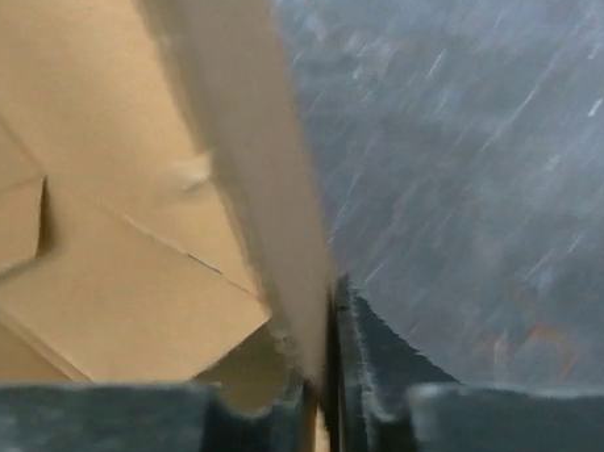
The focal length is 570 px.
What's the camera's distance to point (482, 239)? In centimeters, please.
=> 19.7 cm.
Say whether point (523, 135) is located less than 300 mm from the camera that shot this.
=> Yep.
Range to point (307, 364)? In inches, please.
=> 3.5 in.
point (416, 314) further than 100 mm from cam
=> Yep.
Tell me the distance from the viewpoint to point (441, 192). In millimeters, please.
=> 211 mm.
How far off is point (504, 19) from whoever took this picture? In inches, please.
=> 9.2 in.
